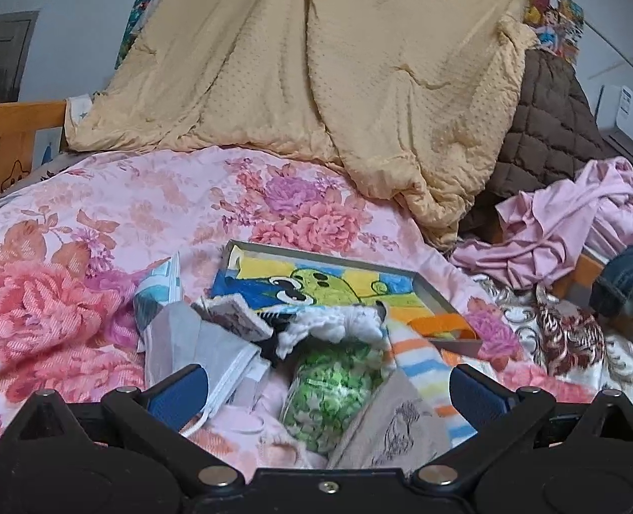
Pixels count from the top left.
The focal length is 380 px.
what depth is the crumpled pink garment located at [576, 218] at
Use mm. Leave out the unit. 659
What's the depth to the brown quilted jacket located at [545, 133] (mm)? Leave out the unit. 840
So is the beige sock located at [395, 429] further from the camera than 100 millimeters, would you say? yes
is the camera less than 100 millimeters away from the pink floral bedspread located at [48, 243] no
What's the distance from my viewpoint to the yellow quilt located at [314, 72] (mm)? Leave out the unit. 999
